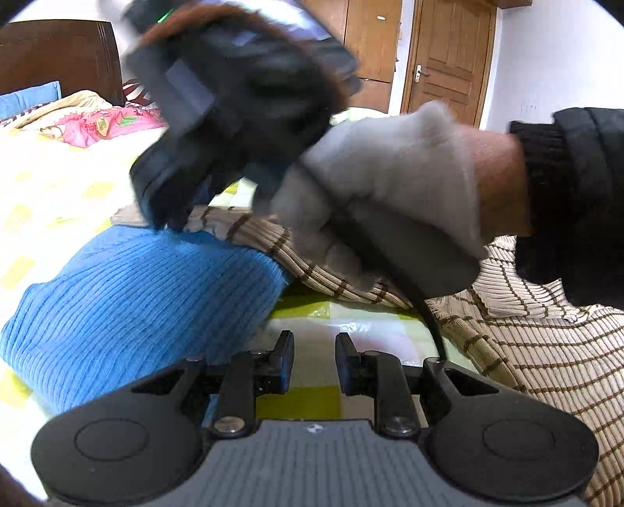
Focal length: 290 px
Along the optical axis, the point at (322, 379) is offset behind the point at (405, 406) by one hundred millimetres.
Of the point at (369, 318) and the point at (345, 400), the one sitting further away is the point at (369, 318).
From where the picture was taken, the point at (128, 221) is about two hundred seventeen millimetres away.
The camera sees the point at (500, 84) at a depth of two thousand five millimetres.
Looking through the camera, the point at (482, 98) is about two thousand two hundred forty-three millimetres away.
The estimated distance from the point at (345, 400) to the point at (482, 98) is three thousand two hundred seventy-five millimetres.
